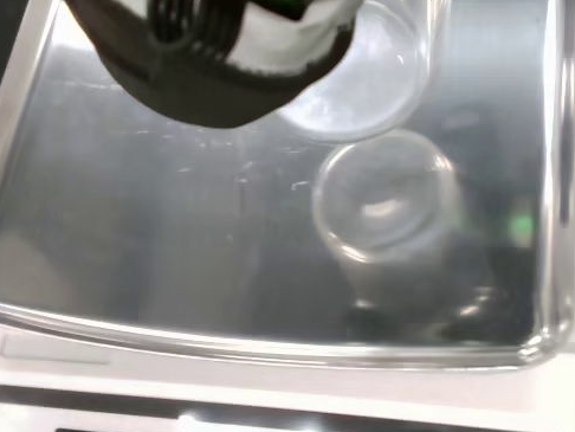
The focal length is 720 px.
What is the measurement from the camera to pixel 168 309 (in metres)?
0.22

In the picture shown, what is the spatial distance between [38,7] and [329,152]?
11.8 cm

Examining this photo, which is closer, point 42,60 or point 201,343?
point 201,343

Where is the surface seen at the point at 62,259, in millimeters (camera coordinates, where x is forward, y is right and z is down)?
(231, -72, 14)

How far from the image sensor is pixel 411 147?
0.23m

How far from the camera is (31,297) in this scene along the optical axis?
0.23m

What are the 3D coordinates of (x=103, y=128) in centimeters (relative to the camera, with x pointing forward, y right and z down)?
(24.9, -6.3, -3.0)

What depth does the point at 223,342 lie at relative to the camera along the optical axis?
0.21 metres

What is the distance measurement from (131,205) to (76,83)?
54 mm

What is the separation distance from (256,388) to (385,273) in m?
0.05

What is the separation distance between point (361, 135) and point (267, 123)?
0.104 ft

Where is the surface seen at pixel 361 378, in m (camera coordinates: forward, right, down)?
(0.208, 0.021, 0.047)

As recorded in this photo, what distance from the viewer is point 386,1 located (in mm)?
239

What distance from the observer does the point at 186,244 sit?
8.93 inches

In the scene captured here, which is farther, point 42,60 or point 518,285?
point 42,60

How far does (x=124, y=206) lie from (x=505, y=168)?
120mm

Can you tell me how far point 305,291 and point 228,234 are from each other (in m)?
0.03

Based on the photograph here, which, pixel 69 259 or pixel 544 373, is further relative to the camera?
pixel 69 259

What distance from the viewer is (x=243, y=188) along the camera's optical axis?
0.23m

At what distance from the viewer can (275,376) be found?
8.47 inches

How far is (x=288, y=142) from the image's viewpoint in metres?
0.23
